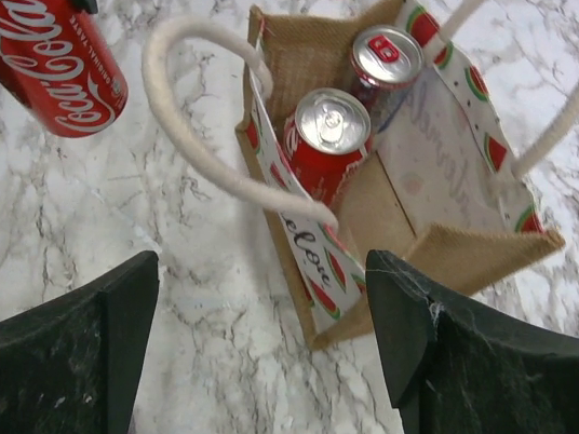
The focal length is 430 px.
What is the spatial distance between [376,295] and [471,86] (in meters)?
0.216

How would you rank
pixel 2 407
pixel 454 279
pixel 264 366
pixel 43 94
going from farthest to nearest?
pixel 264 366 → pixel 454 279 → pixel 43 94 → pixel 2 407

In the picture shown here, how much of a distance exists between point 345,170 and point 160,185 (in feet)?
0.602

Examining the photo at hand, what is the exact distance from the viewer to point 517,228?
0.257 meters

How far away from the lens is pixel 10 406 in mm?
65

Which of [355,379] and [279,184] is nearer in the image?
[279,184]

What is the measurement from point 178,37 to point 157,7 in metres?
0.342

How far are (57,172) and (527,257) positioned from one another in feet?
1.270

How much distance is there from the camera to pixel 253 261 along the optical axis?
1.230 feet

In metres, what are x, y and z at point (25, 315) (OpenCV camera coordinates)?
(-0.056, 0.021, 0.089)

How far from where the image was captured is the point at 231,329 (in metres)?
0.352

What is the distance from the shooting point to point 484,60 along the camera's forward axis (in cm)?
48.9

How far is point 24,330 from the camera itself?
0.261ft

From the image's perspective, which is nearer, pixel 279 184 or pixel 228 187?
pixel 228 187

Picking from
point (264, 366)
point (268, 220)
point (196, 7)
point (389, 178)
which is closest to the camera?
point (264, 366)

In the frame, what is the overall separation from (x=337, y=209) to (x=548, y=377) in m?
0.345

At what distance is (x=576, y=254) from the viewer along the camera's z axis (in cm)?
40.9

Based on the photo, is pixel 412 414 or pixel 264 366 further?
pixel 264 366

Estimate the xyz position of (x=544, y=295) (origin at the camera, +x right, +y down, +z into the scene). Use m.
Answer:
(0.233, 0.071, 0.390)

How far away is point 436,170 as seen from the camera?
0.350 m

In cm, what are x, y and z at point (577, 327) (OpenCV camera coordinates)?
(25.6, 9.8, 38.2)

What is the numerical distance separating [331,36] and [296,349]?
24.4 centimetres

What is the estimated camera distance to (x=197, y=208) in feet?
1.272
